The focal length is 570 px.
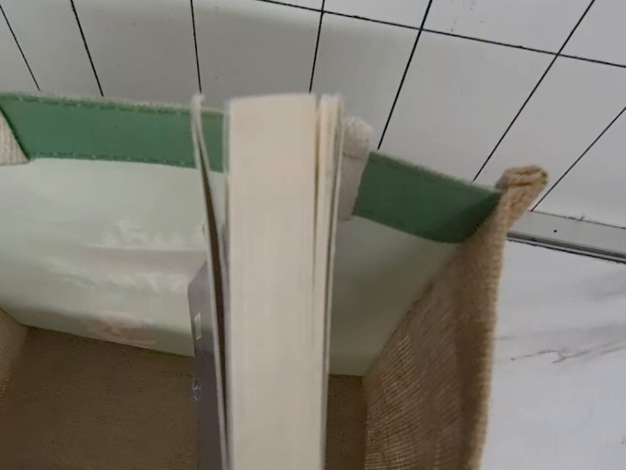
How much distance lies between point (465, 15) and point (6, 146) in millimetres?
249

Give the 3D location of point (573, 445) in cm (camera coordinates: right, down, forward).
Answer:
(17.8, 13.7, 39.0)

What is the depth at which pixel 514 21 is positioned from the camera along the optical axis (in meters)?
0.33

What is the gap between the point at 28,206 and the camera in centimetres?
22.7

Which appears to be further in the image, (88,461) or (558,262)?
(558,262)

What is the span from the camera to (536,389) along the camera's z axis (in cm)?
40.5

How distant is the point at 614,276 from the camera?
44.8 cm

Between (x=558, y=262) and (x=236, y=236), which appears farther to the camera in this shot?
(x=558, y=262)

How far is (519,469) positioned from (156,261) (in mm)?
279

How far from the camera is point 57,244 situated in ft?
0.84

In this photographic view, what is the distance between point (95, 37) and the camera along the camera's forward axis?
15.23 inches

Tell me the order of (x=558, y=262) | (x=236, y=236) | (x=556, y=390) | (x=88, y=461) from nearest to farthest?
(x=236, y=236) → (x=88, y=461) → (x=556, y=390) → (x=558, y=262)

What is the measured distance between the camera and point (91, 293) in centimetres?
30.1

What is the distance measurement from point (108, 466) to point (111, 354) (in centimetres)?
6.9

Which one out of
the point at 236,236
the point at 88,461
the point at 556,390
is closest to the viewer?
the point at 236,236

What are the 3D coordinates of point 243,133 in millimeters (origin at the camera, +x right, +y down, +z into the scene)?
(-10, -12, 80)

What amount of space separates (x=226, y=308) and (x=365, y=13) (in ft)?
0.96

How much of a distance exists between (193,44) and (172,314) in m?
0.17

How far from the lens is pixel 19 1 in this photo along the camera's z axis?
369 mm

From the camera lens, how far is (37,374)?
1.171ft

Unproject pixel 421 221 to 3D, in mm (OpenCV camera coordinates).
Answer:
(35, -3, 193)

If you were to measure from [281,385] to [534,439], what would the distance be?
366 millimetres
